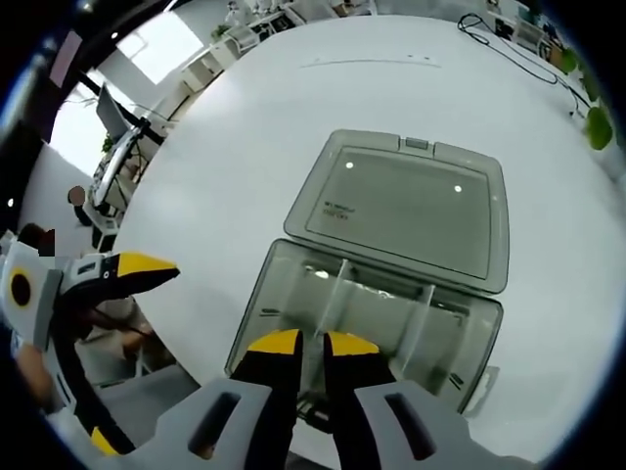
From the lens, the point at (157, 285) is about 108 mm away.
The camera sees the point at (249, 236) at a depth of 213 mm.
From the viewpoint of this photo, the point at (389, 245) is 133 mm away.
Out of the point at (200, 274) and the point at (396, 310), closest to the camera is the point at (396, 310).
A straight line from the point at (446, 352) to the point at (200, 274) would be 266 mm long.
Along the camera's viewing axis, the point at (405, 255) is 126 mm out.
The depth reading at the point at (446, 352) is 114 mm.
